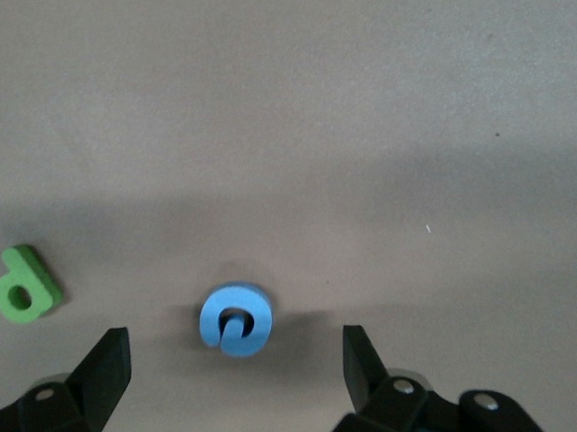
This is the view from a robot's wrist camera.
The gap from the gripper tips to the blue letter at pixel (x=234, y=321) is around 6 mm.
